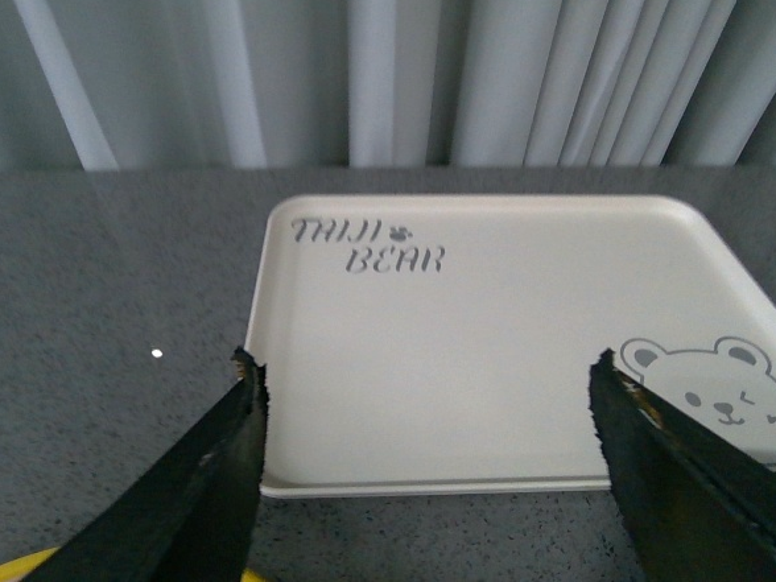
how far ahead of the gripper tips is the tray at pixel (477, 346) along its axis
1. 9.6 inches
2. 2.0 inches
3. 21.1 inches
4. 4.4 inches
1
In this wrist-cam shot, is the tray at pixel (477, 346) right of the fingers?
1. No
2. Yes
2
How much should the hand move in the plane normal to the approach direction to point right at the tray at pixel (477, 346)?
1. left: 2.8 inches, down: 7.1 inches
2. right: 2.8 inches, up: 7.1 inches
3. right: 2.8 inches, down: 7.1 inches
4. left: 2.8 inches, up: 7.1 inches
3
